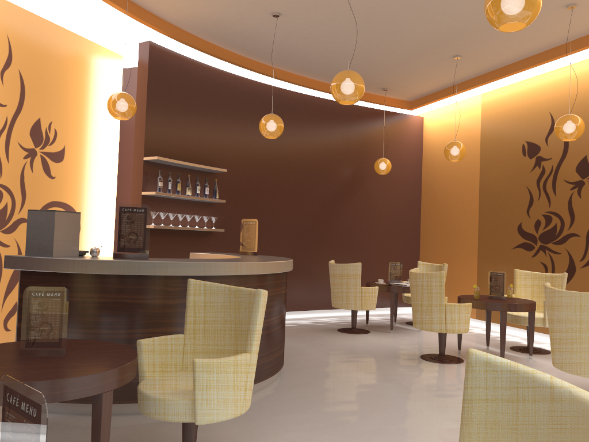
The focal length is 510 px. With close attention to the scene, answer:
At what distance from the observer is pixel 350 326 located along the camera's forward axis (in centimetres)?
784

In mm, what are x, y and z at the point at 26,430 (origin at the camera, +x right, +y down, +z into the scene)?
(-461, 360, 879)

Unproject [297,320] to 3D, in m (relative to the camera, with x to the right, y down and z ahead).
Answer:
(0.04, 1.61, 8.27)

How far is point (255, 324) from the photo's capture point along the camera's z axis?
2734 millimetres

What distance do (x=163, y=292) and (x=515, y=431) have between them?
2.89 metres

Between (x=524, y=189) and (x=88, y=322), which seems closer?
(x=88, y=322)

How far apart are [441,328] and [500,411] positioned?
176 inches

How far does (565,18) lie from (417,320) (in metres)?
3.92

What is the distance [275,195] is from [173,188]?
193cm

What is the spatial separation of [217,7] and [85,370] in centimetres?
494

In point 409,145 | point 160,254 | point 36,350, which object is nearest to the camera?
point 36,350

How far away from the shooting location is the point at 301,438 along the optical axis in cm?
332

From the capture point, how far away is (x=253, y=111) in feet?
26.5

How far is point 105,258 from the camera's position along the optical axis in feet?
12.5

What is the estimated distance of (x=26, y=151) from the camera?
231 inches

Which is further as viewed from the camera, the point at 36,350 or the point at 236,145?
the point at 236,145

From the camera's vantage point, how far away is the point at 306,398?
4.17 metres

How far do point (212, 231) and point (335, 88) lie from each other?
11.4 ft

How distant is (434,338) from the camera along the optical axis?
23.4 feet

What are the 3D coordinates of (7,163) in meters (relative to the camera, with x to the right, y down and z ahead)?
(-3.18, -0.64, 5.66)

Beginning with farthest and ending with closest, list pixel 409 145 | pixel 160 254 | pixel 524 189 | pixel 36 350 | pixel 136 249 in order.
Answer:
pixel 409 145 → pixel 524 189 → pixel 160 254 → pixel 136 249 → pixel 36 350

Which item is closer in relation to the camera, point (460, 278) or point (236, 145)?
point (236, 145)

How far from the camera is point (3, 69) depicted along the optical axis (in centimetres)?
559
